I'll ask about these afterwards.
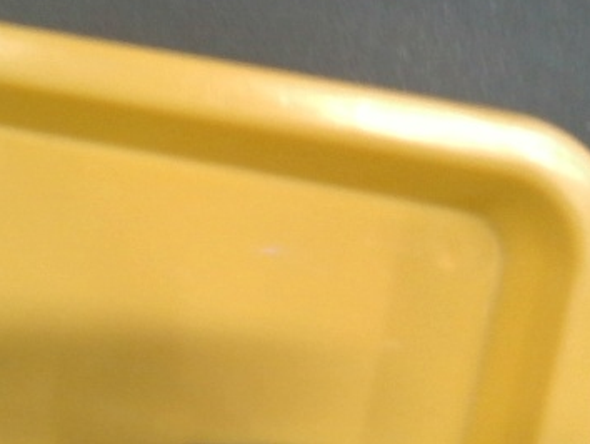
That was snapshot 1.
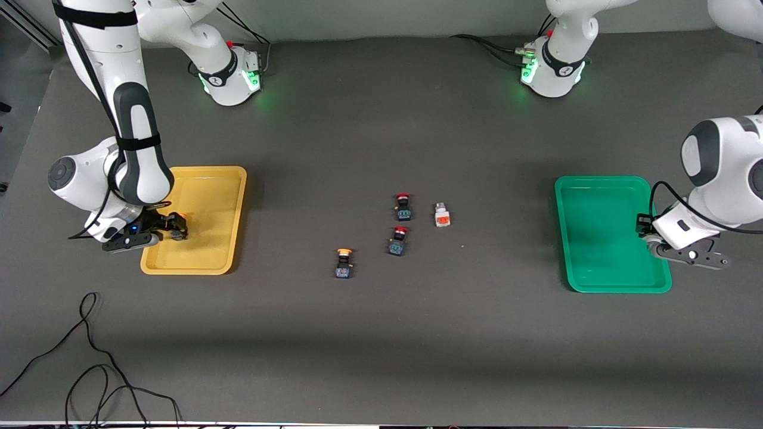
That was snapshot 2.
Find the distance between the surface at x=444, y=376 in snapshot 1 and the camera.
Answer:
I'd say 19.0 centimetres.
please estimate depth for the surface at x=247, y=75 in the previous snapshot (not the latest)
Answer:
16.8 centimetres.
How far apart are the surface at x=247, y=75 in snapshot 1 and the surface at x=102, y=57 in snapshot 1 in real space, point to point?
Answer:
That's roughly 3.8 centimetres.
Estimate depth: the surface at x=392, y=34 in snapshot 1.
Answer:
Somewhere near 19.2 centimetres.
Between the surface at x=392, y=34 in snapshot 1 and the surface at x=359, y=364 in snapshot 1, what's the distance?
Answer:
approx 9.6 centimetres
